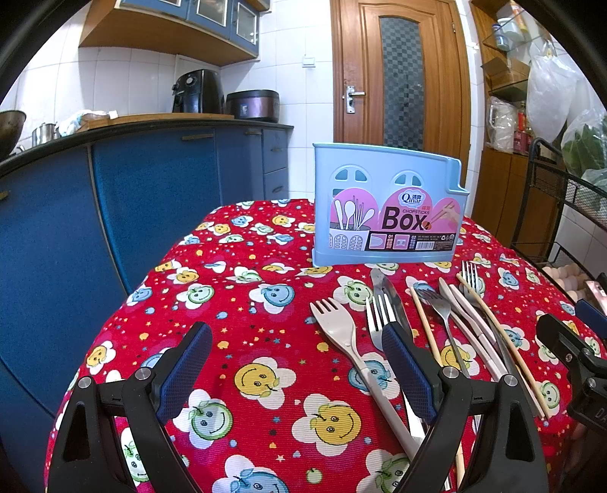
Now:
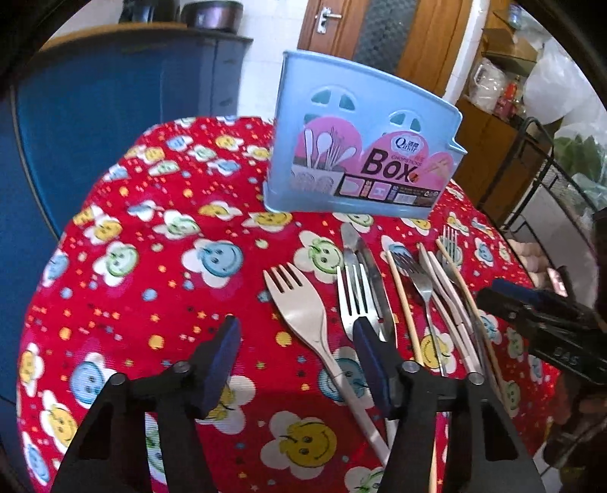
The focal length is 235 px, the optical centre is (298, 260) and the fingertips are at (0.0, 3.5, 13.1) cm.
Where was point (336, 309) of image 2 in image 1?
[366, 328]
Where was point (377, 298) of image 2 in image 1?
[399, 317]
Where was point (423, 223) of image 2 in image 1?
[445, 264]
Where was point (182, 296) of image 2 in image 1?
[247, 317]
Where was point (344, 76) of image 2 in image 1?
[355, 156]
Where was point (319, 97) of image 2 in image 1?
[340, 175]
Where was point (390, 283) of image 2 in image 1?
[412, 309]
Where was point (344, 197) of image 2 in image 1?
[373, 251]
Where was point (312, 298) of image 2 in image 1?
[345, 317]
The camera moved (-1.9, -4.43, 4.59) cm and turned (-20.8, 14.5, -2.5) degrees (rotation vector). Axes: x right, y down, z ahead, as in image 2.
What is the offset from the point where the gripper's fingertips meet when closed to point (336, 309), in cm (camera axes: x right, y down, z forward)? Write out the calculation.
In image 1: (366, 328)
Lens distortion: small
With the camera's turn undone = (366, 328) rotated by (20.8, -14.5, 2.5) degrees = (302, 241)
Disparity in y = 241 - 309 = -68 px
Pixels from centre = 241 - 260 = -19 px
Depth = (focal length · move down - pixels from centre · move ahead) / disparity = (235 · (-4.43) - (-19) · 4.59) / (-68) = (-1041.05 - (-87.21)) / (-68) = -953.84 / (-68) = 14.0 cm
Right of the camera = (x - centre x) · depth / focal length = (336 - 298) · 14.0 / 235 = 2.3 cm
Down from the camera = (y - centre y) · depth / focal length = (309 - 260) · 14.0 / 235 = 2.9 cm
Offset = (right, down, depth) - fingertips = (2.3, 2.9, 14.0) - (0.0, 3.5, 13.1) = (2.3, -0.6, 0.9) cm
Is that point where the fingertips would close? maybe
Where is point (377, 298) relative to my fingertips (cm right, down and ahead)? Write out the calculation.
In image 1: (399, 317)
Lens distortion: small
With the camera's turn undone = (399, 317) rotated by (20.8, -14.5, 2.5) degrees = (332, 232)
Disparity in y = 232 - 298 = -66 px
Pixels from centre = 232 - 260 = -28 px
Depth = (focal length · move down - pixels from centre · move ahead) / disparity = (235 · (-4.43) - (-28) · 4.59) / (-66) = (-1041.05 - (-128.52)) / (-66) = -912.53 / (-66) = 13.8 cm
Right of the camera ≈ 4.9 cm
Down from the camera ≈ 2.4 cm
Offset = (right, down, depth) - fingertips = (4.9, 2.4, 13.8) - (0.0, 3.5, 13.1) = (4.9, -1.1, 0.7) cm
Is that point where the fingertips would close? maybe
